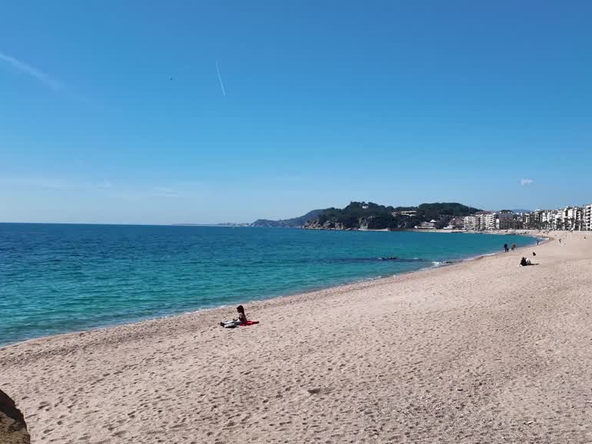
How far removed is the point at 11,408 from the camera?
14.3 ft

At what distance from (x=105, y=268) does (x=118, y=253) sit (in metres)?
21.8

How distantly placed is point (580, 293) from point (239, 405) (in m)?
16.4

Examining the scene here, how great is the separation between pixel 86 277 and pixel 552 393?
115 feet

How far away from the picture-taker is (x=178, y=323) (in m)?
18.7

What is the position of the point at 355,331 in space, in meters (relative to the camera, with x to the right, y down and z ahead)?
(1.82, 3.30, 14.10)

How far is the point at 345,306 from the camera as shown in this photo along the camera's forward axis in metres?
19.6

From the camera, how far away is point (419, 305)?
1817 cm

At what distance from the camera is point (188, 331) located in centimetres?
1661

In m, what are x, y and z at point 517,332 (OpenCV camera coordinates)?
(6.23, 3.12, 12.65)

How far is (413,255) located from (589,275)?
41.2 m

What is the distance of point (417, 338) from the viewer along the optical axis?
12760 mm

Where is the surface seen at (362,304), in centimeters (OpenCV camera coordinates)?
(285, 348, 1988)

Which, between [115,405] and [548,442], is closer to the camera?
[548,442]

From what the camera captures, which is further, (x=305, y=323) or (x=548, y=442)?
(x=305, y=323)

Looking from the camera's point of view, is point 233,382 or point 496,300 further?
point 496,300

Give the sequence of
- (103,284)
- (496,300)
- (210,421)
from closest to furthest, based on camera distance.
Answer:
1. (210,421)
2. (496,300)
3. (103,284)

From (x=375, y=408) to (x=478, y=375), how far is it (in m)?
2.73

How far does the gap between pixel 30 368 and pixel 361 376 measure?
8518mm

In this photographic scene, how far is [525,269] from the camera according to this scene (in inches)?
1200

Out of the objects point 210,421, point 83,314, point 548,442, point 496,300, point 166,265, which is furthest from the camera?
point 166,265

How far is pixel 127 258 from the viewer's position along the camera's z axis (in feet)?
187

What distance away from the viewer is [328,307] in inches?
778
